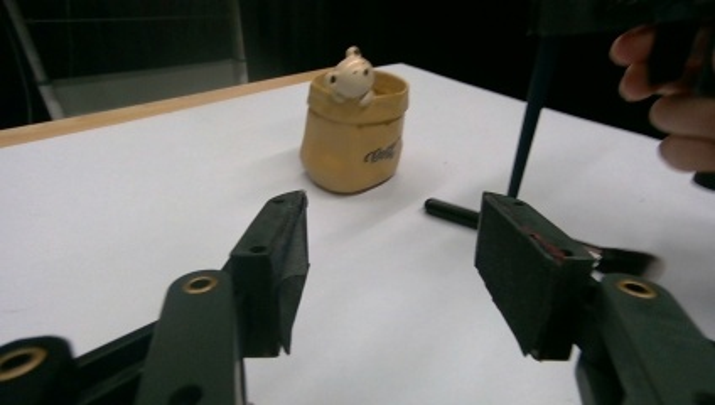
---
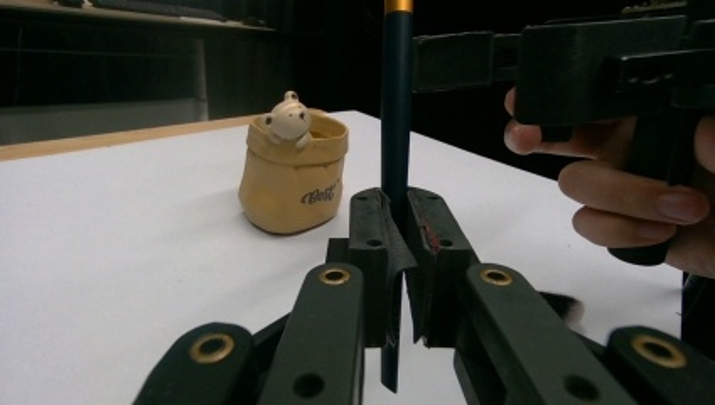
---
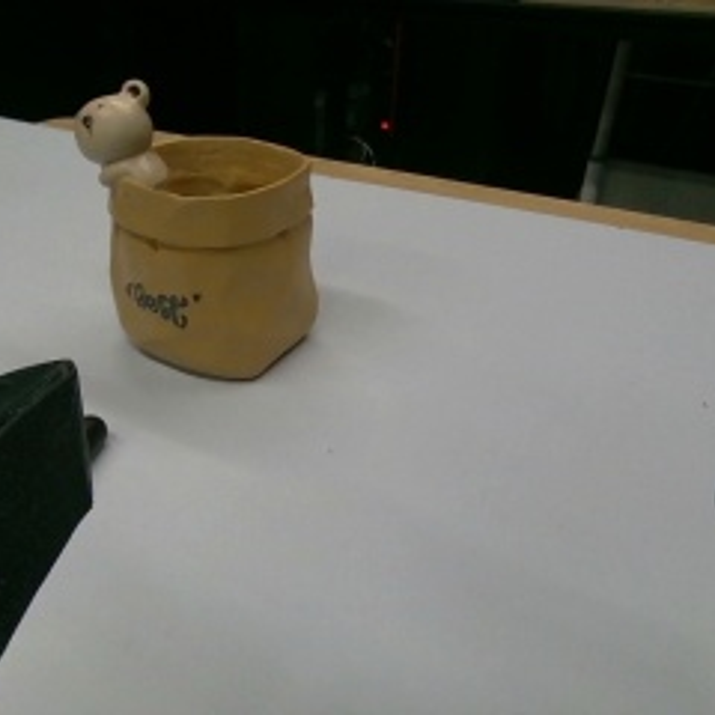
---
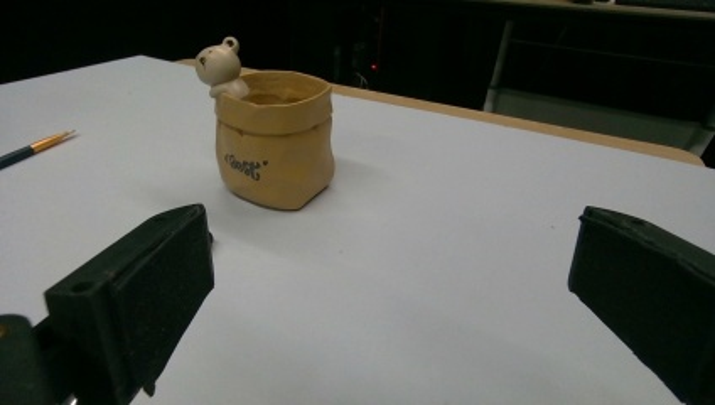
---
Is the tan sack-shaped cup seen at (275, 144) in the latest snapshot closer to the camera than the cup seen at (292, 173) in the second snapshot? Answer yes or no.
Yes.
